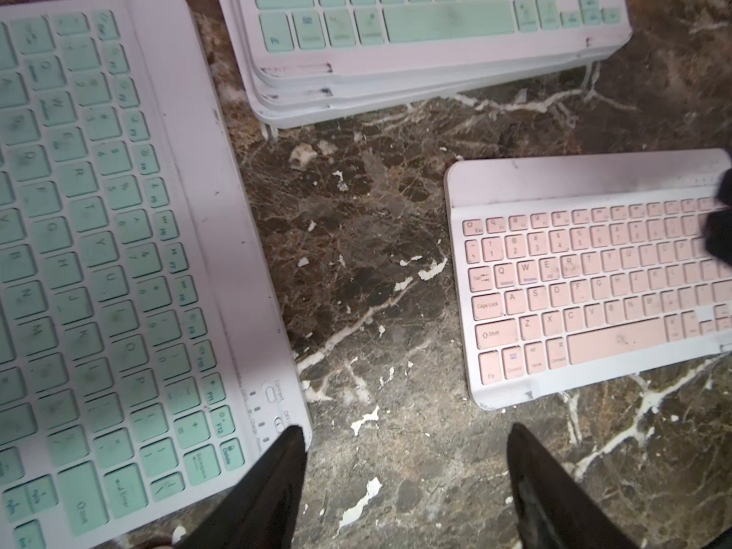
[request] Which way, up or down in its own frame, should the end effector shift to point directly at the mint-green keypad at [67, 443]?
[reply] Down
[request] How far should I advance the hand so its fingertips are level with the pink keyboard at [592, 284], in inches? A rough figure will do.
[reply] 5 in
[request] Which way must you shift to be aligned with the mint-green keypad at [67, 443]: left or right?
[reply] Left
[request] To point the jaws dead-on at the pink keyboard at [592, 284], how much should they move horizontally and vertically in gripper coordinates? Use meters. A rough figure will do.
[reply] Right 0.14 m, down 0.02 m
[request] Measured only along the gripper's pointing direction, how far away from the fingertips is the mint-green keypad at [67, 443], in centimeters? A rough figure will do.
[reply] 3 cm
